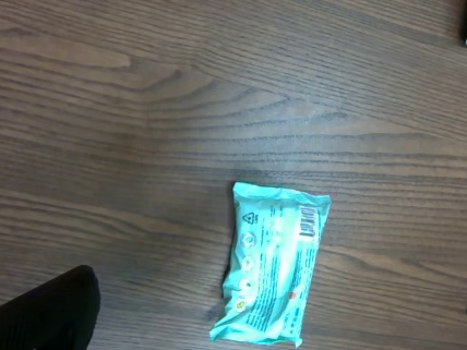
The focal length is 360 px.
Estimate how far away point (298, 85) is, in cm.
30.8
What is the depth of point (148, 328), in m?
0.292
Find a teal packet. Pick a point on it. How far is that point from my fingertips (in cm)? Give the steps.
Where the fingertips would meet: pixel (276, 286), depth ≈ 9.5 cm
Teal packet: pixel (280, 214), depth ≈ 28.7 cm
Ahead = object depth - fingertip depth = 28.7 - 9.5 = 19.2 cm
Right of the fingertips ≈ 0.2 cm
Down from the fingertips ≈ 0.9 cm
Total distance = sqrt(ahead^2 + right^2 + down^2) = sqrt(19.2^2 + 0.2^2 + 0.9^2) = 19.2 cm
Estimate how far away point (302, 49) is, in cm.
30.8
